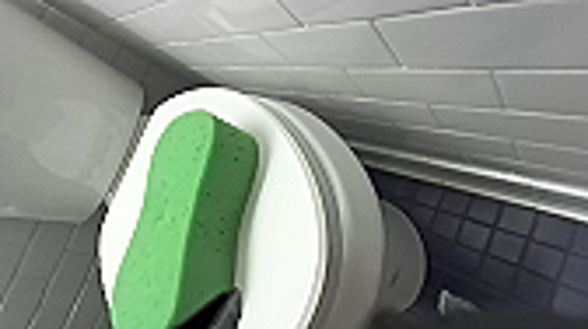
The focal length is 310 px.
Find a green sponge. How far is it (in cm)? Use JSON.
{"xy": [176, 271], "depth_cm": 26.6}
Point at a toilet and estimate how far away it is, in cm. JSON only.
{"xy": [330, 260], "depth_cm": 26.1}
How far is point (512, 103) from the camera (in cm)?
29.6
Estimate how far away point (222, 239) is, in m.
0.301
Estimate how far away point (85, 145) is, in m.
0.596
